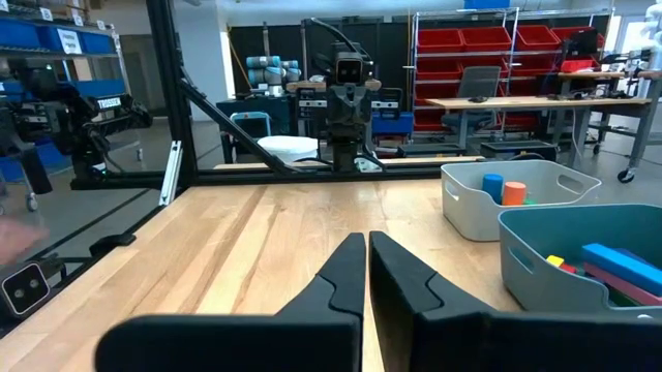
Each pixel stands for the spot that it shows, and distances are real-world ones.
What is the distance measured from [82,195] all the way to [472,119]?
4.00 meters

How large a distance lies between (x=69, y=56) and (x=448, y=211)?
3978 mm

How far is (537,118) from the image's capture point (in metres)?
3.77

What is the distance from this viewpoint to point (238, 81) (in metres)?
4.48

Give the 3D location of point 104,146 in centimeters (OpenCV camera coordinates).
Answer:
(-52.1, -9.6, 75.8)

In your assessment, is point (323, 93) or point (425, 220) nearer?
point (425, 220)

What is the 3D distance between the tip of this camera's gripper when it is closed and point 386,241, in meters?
0.01

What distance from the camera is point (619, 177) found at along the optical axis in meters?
3.06

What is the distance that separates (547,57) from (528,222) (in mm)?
4331

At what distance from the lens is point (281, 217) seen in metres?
0.59

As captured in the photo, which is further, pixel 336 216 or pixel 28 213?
pixel 28 213

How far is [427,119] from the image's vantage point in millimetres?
3868

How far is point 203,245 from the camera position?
496 millimetres

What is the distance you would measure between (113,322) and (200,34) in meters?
4.78

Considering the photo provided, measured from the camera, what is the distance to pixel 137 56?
4.19 meters

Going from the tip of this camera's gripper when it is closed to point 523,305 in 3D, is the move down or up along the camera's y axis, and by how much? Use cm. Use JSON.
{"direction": "down", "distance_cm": 10.1}

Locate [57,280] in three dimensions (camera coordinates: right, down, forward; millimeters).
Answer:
(-358, 120, 429)

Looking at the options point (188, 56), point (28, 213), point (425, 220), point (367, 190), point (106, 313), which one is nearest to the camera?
point (106, 313)

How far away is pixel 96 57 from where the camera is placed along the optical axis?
10.908 ft

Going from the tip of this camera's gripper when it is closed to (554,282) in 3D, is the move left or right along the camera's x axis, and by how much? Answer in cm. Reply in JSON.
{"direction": "right", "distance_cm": 17.9}

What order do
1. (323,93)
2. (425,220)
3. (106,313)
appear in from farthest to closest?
(323,93) → (425,220) → (106,313)

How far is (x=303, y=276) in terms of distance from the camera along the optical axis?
413mm

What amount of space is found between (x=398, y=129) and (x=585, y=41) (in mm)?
2311

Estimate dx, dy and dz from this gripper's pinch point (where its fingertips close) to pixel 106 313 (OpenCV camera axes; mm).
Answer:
(-255, 117, 247)

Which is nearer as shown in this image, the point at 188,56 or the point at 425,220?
the point at 425,220

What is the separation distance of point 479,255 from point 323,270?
0.42m

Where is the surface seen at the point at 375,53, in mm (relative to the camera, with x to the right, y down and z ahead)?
(549, -1703, 4201)
